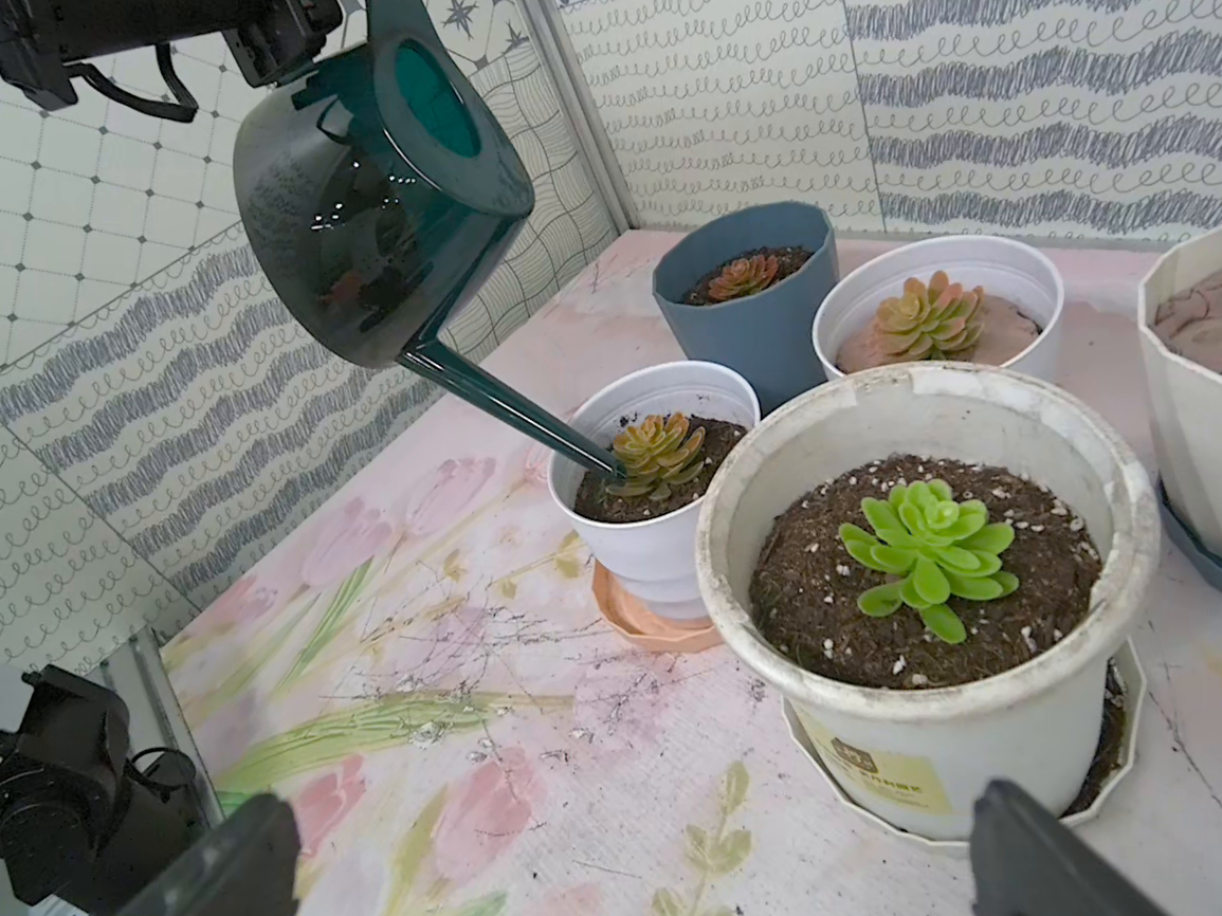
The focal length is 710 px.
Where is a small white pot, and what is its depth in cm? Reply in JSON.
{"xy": [650, 548], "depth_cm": 38.0}
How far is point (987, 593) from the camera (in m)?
0.265
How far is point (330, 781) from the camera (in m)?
0.483
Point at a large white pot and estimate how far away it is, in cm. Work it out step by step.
Position in the image: (911, 751)
Opposite edges: (704, 514), (1112, 652)
Span in the image = √((1112 - 704)² + (652 - 514)²) = 431 px
Actual span ≈ 15.6 cm
Distance from the camera = focal length × actual span / span in the image = 710 × 15.6 / 431 = 25.7 cm
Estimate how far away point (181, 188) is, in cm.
66.3
